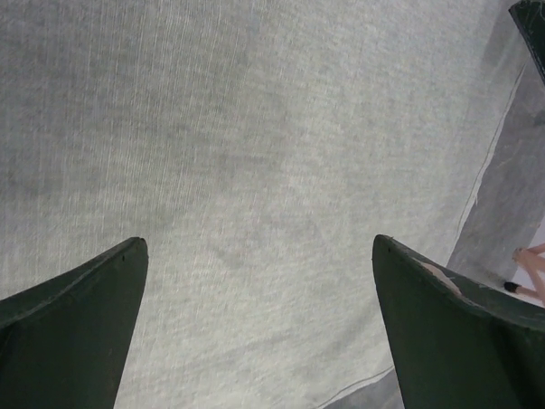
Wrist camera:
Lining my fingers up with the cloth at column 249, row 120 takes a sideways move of 0.4 cm to the left.
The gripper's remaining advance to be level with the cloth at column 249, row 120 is 7.8 cm.
